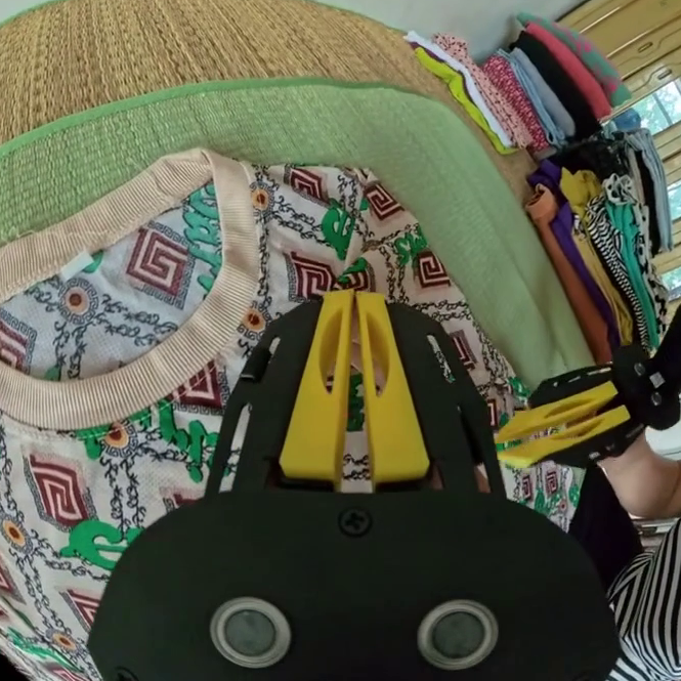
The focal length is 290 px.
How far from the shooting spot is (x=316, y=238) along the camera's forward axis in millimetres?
204

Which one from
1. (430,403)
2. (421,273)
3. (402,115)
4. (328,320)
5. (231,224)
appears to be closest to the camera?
(430,403)

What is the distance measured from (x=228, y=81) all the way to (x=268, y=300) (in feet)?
0.680

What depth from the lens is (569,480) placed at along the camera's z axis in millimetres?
313

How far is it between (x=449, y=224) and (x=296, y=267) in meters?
0.203

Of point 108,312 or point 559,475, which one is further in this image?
point 559,475

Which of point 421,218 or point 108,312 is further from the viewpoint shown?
point 421,218

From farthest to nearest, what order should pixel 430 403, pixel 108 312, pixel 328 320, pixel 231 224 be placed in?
pixel 231 224, pixel 108 312, pixel 328 320, pixel 430 403

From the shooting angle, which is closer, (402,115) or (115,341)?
(115,341)

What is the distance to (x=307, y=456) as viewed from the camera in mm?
68

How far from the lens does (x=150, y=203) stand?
14.0cm

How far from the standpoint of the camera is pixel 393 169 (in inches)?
10.55

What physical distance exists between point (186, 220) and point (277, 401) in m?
0.137

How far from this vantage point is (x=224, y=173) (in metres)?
0.152

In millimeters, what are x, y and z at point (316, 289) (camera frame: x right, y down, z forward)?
(-16, -35, 196)

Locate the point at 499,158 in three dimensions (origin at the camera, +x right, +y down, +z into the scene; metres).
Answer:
(0.335, -0.376, 0.473)

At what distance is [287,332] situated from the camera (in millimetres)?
98

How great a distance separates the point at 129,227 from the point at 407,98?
0.408 metres

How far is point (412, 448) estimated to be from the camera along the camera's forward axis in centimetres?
6.9

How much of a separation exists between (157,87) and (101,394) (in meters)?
0.225

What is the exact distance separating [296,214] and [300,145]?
3.01 inches

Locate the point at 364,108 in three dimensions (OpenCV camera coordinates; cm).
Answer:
(2.5, -26.9, 26.8)

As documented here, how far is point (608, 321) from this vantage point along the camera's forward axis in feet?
1.461
